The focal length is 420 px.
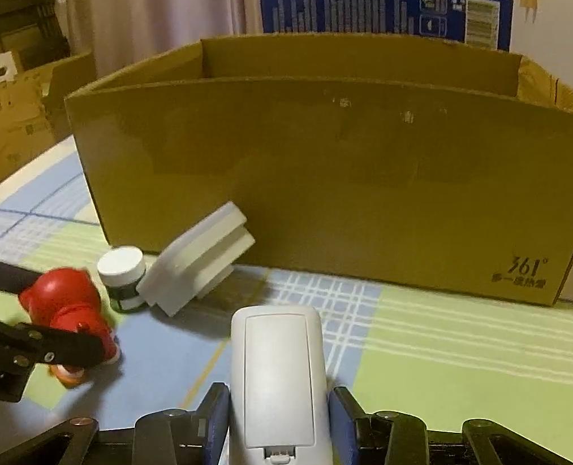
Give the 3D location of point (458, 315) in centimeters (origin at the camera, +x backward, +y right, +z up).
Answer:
(-23.8, 10.4, -4.8)

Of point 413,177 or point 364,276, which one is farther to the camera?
point 364,276

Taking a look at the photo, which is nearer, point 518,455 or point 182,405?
point 518,455

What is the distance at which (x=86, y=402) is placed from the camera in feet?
0.638

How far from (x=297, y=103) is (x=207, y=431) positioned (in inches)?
6.68

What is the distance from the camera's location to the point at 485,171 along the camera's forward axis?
204mm

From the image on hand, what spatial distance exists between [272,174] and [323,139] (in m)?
0.038

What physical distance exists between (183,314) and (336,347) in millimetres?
96

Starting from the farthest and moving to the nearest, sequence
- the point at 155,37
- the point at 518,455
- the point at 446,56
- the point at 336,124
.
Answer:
the point at 155,37
the point at 446,56
the point at 336,124
the point at 518,455

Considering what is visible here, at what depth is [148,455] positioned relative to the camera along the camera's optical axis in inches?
2.72

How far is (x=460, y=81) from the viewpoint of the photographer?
1.199ft

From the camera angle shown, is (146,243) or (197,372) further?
(146,243)

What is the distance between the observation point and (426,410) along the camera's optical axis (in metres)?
0.183

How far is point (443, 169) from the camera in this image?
0.694 feet

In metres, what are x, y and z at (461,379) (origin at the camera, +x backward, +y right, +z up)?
(-0.196, 0.092, -0.074)

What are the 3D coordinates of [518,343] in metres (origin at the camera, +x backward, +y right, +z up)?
(-0.214, 0.136, -0.060)

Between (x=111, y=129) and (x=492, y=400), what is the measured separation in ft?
0.902

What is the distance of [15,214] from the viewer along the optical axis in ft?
1.292

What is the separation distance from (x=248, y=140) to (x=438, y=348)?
0.156 m

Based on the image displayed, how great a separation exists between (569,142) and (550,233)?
5.6 cm

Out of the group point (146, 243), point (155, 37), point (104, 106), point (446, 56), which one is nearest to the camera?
point (104, 106)

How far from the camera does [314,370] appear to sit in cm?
13.6

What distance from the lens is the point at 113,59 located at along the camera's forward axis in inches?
64.83
